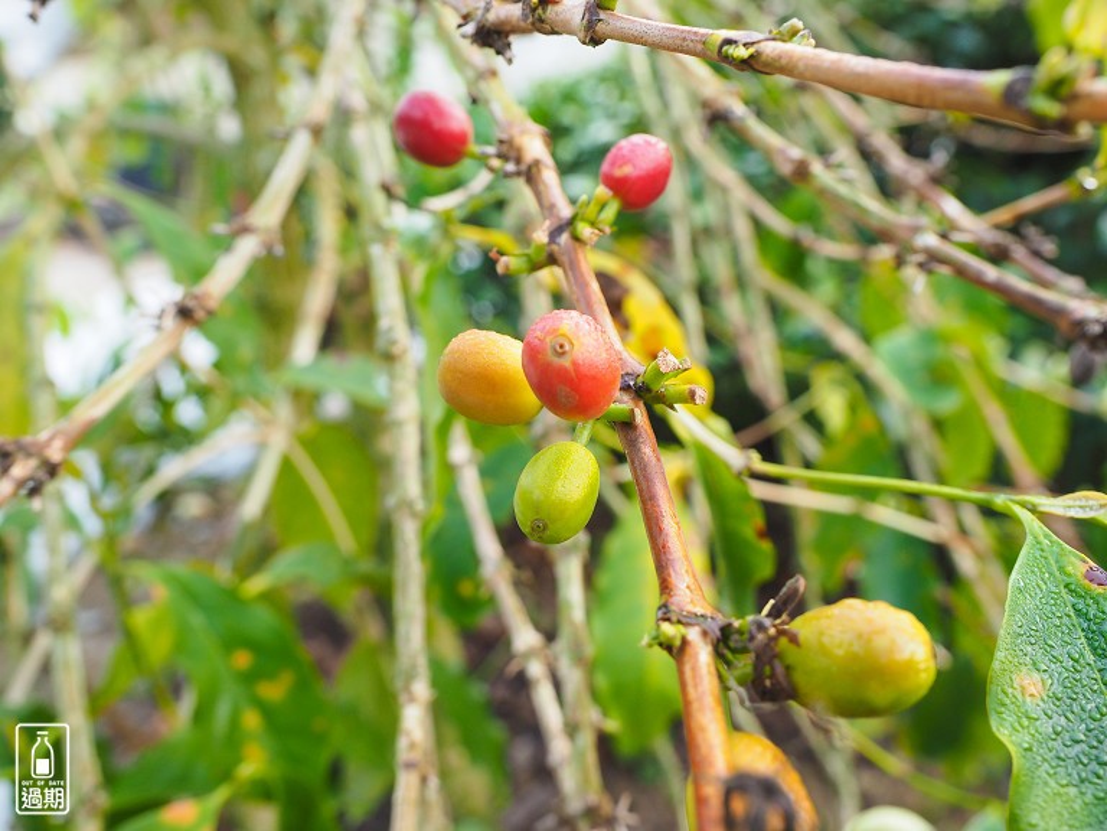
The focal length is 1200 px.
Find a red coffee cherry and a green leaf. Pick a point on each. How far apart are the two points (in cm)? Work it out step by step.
Red coffee cherry: pixel (571, 365), depth ~ 12.2 cm
Green leaf: pixel (623, 648), depth ~ 27.5 cm
Gap across the image ~ 6.0 cm
Depth gap = 27.5 - 12.2 = 15.3 cm
Straight-line distance = sqrt(gap across the image**2 + depth gap**2) = sqrt(6.0**2 + 15.3**2) = 16.4 cm
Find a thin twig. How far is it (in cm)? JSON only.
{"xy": [518, 625], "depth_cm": 22.2}
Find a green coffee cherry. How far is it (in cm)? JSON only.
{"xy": [859, 658], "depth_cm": 12.5}
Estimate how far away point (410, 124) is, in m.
0.187
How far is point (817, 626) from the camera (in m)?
0.127
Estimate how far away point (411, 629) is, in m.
0.200
